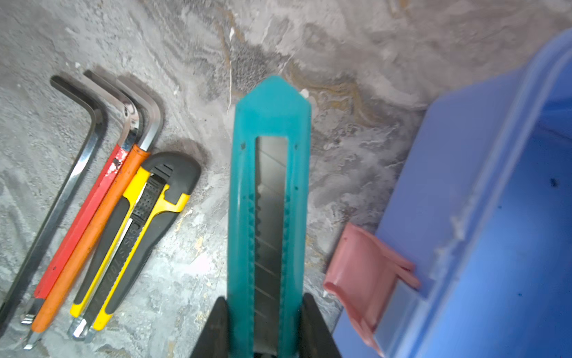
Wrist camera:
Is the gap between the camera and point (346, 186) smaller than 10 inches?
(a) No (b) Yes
(b)
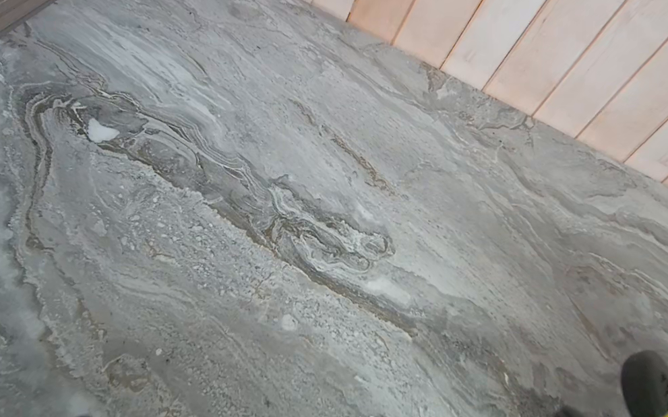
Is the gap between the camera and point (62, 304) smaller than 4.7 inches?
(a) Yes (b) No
(b)
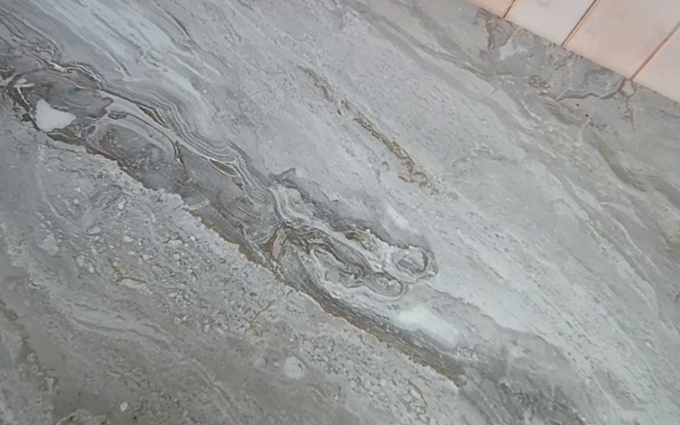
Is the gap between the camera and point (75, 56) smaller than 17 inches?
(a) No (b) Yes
(b)
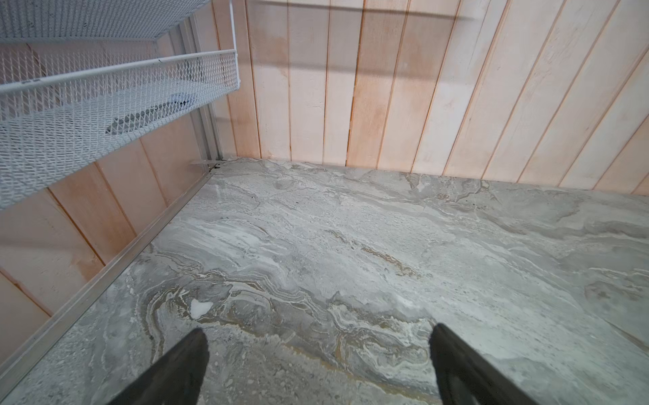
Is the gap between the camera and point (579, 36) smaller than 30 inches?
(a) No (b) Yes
(b)
